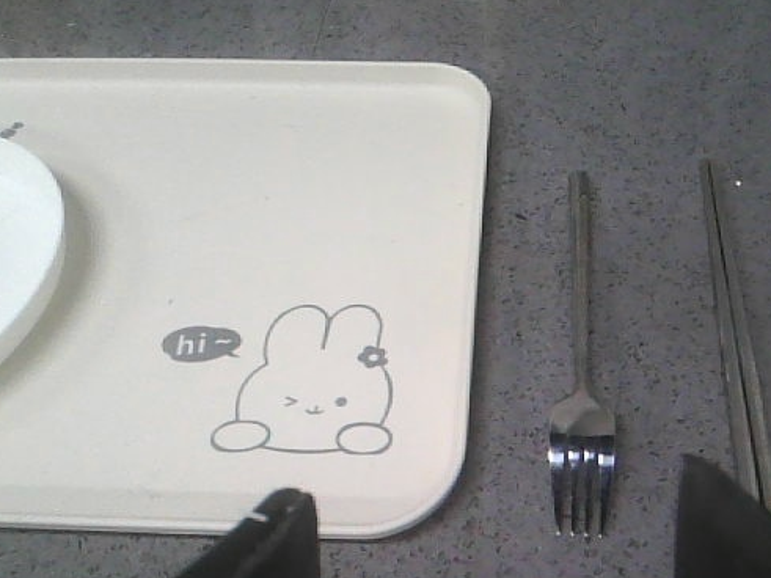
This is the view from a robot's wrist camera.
(1) Sliding the camera sideways to centre the long straight knife near <735, 347>, which way should it move, left or right?
Solution: right
(2) If this shot were displayed unmirrored, unlike a selfie preview, is the fork near <580, 395> on the right or left of the long straight knife near <735, 347>?
Solution: left
